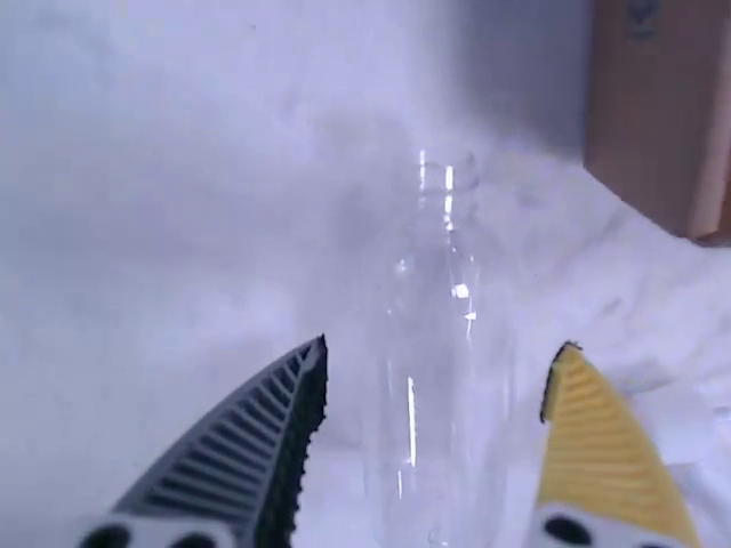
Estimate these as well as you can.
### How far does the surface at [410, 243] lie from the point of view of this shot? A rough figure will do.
About 0.14 m.

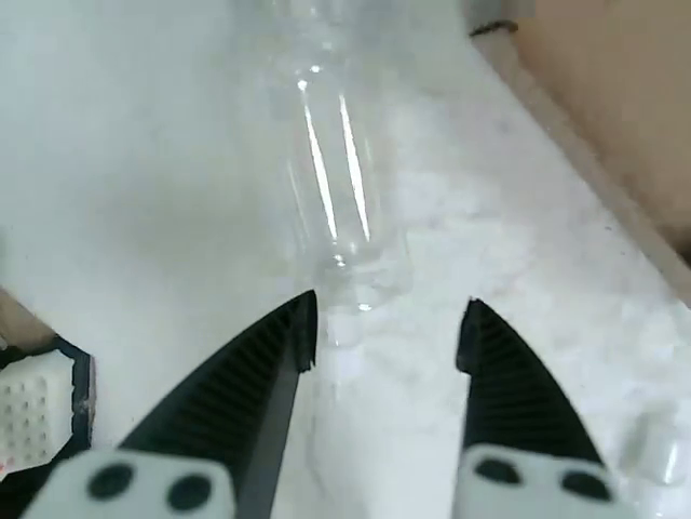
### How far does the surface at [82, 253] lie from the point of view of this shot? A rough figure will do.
About 0.21 m.

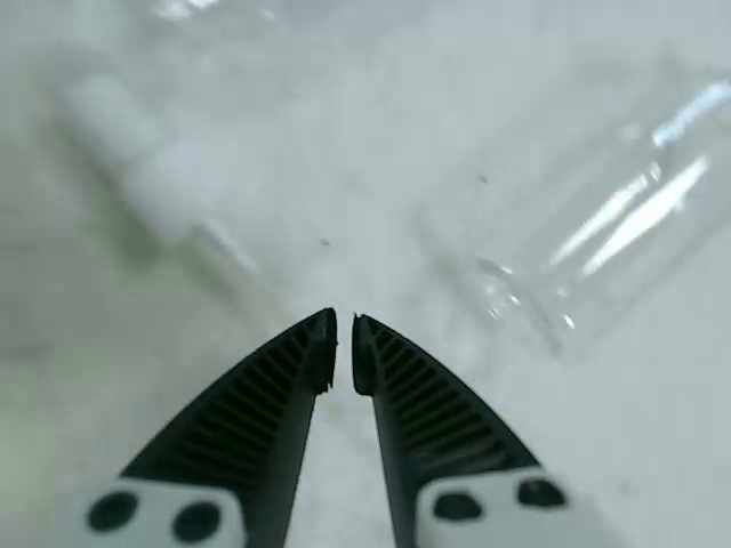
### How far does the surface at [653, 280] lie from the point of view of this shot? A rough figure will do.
About 0.18 m.

